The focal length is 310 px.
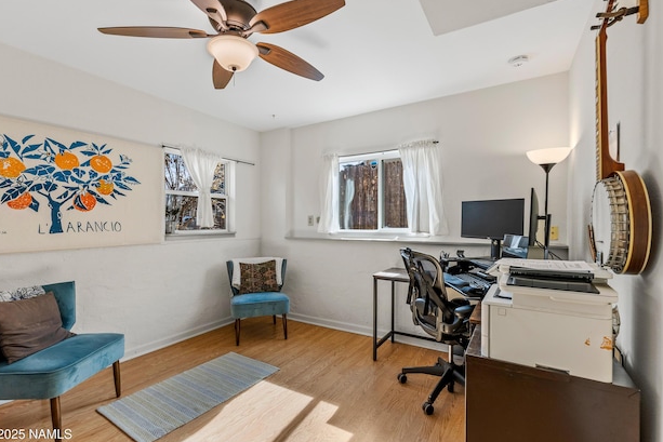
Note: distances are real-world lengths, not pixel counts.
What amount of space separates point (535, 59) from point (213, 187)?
134 inches

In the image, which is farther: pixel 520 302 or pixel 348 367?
pixel 348 367

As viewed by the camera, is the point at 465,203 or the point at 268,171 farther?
the point at 268,171

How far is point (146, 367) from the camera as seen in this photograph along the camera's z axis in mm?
2631

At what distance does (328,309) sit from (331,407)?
1.60 meters

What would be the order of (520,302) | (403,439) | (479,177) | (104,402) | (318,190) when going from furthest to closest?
(318,190), (479,177), (104,402), (403,439), (520,302)

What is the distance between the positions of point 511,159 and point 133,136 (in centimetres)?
346

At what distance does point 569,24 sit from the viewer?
1899mm

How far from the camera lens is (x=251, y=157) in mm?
4097

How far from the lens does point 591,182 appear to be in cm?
169

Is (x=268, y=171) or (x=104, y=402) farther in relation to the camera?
(x=268, y=171)

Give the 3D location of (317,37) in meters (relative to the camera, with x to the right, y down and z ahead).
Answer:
(-0.09, -1.22, 2.04)

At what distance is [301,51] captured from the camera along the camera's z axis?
2.23m

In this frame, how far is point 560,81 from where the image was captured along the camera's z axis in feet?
8.34

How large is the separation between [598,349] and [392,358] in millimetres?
2053

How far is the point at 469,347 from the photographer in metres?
1.29

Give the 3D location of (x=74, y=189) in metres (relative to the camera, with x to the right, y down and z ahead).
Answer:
(-2.08, -0.25, 2.47)

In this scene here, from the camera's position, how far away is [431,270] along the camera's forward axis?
2035 millimetres

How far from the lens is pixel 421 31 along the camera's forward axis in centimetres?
199

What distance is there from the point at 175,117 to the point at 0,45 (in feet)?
4.16

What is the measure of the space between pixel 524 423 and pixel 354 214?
278 centimetres

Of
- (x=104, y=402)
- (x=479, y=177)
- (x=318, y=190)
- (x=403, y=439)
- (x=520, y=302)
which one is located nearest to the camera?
(x=520, y=302)

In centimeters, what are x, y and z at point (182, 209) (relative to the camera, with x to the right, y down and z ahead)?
(-165, -13, 339)
